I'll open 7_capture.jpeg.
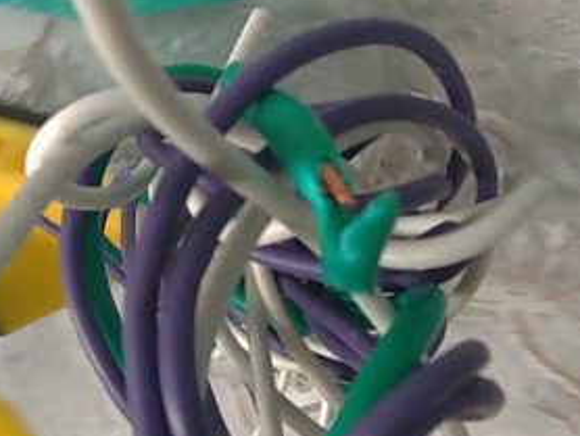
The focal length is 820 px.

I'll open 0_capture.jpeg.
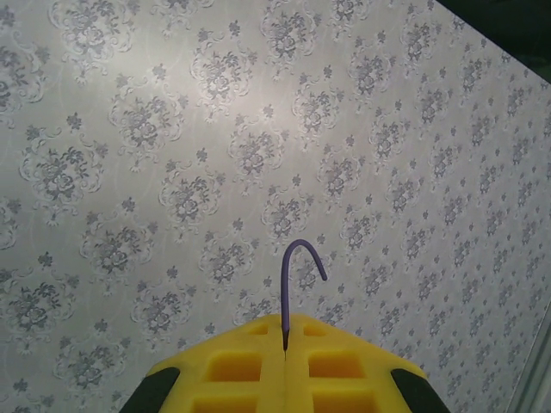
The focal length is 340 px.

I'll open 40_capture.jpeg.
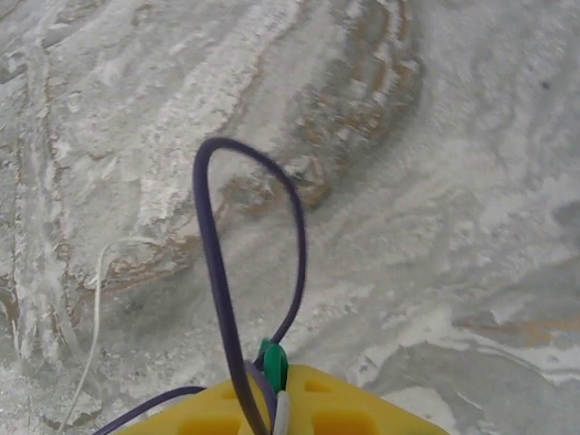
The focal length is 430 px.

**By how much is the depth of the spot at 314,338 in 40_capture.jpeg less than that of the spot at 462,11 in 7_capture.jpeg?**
141 mm

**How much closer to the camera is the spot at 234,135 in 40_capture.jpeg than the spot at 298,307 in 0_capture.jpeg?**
249 mm

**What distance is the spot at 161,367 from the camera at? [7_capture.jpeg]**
around 62 mm

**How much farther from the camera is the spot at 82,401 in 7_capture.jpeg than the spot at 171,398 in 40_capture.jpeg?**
251 mm

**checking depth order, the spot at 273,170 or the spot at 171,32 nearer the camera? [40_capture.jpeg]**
the spot at 273,170

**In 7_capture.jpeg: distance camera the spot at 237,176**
around 66 mm

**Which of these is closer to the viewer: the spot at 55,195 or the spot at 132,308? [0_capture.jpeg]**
the spot at 55,195

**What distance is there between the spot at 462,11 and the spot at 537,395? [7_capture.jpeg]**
around 147 mm

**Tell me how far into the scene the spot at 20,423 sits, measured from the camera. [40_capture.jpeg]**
around 217 mm

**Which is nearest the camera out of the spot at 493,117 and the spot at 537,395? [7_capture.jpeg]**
the spot at 537,395

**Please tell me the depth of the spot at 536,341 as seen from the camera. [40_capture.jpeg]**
around 143 mm

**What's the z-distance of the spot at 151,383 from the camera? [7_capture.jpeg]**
around 62 mm

